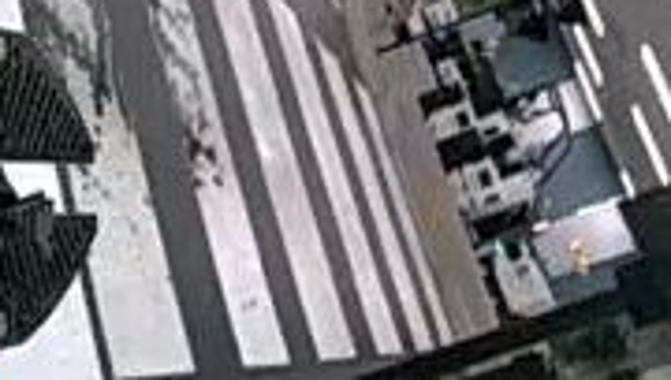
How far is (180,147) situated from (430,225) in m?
4.819

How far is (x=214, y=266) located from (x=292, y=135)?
1.525 m

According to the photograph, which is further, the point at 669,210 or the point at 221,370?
the point at 221,370

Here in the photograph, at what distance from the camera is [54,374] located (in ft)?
1.466

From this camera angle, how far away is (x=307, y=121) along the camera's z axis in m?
4.434

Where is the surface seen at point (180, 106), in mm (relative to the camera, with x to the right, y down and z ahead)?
(-540, -294, 2835)

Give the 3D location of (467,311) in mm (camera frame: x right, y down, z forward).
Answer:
(1166, 1069, 7149)

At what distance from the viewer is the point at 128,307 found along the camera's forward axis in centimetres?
204.2

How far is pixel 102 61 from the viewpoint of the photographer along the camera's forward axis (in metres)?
2.403

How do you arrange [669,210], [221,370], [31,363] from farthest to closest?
[221,370]
[669,210]
[31,363]

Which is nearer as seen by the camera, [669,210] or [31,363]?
[31,363]

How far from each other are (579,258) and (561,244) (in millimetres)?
278

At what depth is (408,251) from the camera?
5901mm

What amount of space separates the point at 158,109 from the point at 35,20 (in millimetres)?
621

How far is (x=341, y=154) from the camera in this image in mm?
4944

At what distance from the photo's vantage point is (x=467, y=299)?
7.255m

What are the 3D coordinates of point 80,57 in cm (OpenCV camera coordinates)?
(-71.6, -37.2, 227.5)

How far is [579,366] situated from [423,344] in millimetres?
6809

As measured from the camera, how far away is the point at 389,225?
5622 mm

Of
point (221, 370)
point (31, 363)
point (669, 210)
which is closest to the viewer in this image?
point (31, 363)

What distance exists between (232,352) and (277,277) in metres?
0.618

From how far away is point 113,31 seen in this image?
8.373 ft
